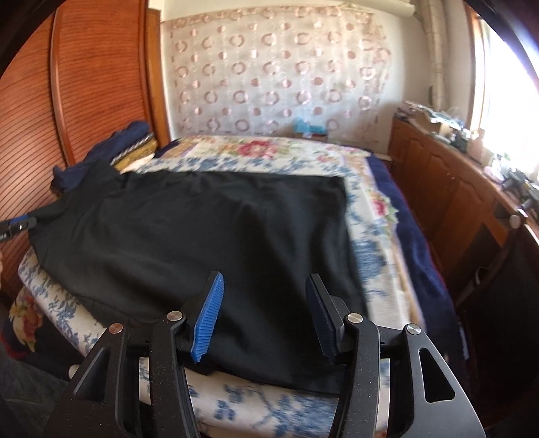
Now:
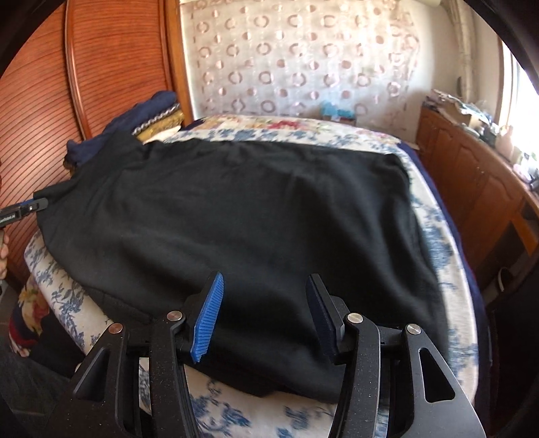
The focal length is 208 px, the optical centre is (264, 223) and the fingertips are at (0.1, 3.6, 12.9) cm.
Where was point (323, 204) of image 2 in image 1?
[262, 229]
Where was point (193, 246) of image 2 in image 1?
[161, 265]
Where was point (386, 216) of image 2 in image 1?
[316, 237]
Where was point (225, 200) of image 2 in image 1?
[186, 227]
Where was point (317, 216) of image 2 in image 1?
[255, 239]
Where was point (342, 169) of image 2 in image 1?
[286, 194]
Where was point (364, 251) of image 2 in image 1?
[288, 268]
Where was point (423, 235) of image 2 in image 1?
[357, 249]
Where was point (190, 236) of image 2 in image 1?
[159, 256]
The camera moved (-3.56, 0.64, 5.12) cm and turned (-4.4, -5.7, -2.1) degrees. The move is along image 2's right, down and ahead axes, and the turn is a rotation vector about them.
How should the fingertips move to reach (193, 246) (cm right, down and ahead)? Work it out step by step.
In image 1: (161, 265)
Lens distortion: too large to triangulate
Estimated depth ≈ 17.6 cm
Right of the camera ≈ -6.3 cm
Down from the camera ≈ 2.0 cm
Offset = (right, down, depth) - fingertips = (-6.3, 2.0, 17.6) - (0.1, 3.6, 12.9) = (-6.4, -1.6, 4.7) cm
Between the fingers? no
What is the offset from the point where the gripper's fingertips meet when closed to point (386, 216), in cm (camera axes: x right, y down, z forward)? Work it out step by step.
In image 1: (316, 237)
Lens distortion: too large to triangulate
Estimated depth ≈ 17.5 cm
Right of the camera ≈ 11.8 cm
Down from the camera ≈ -0.6 cm
Offset = (right, down, depth) - fingertips = (11.8, -0.6, 17.5) - (0.1, 3.6, 12.9) = (11.7, -4.2, 4.6) cm
Between the fingers? no
